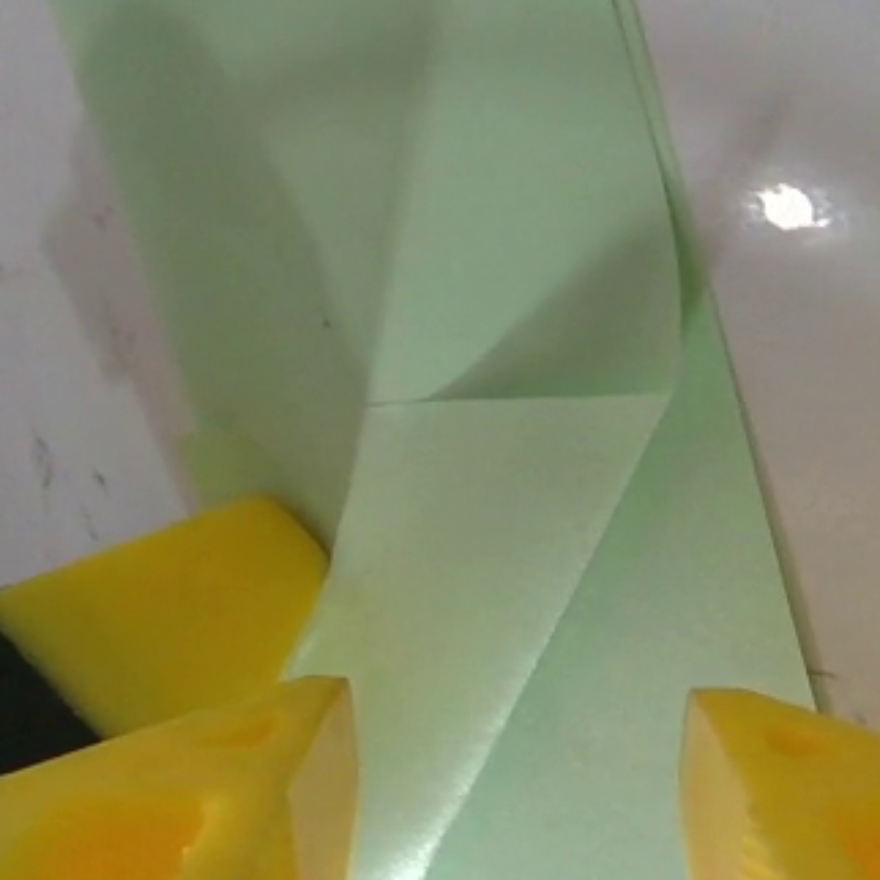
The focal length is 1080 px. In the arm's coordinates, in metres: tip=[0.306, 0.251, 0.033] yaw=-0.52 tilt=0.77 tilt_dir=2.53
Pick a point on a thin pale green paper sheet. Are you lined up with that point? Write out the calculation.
Thin pale green paper sheet: at (342, 12)
Where the gripper would land, going straight down: (668, 632)
Gap right in the image ≈ -0.043 m
Gap up in the image ≈ 0.057 m
Image right, in the arm's axes = (cos(yaw), sin(yaw)) = (cos(-0.52), sin(-0.52)) = (0.868, -0.497)
Image up, in the arm's axes = (-sin(yaw), cos(yaw)) = (0.497, 0.868)
Move = gap right * image right + gap up * image up = -0.043 * (0.868, -0.497) + 0.057 * (0.497, 0.868) = (-0.009, 0.071) m
Goal = tip + move = (0.306, 0.251) + (-0.009, 0.071) = (0.297, 0.322) m
Length of the move = sqrt((-0.009)^2 + 0.071^2) = 0.072 m
Lined up (within 0.02 m)? 0.072 >= 0.02, so no
